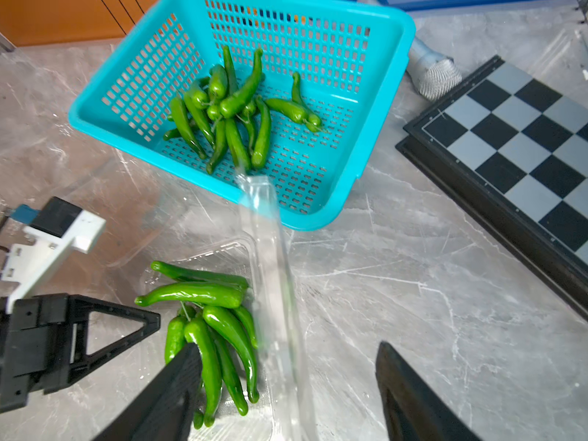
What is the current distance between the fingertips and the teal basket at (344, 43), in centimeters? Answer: 34.4
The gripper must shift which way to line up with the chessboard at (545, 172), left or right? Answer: right
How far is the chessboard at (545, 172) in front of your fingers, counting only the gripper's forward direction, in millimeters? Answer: 188
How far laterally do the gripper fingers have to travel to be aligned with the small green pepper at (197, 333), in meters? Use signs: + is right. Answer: -0.088
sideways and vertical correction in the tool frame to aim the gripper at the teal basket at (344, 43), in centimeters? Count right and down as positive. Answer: (7.0, -13.1)
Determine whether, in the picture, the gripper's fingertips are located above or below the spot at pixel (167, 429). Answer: above
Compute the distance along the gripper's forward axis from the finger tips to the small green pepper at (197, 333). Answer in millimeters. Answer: 103
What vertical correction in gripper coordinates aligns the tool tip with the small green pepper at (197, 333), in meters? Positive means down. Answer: 0.113
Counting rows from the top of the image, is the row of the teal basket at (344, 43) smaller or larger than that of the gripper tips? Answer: smaller
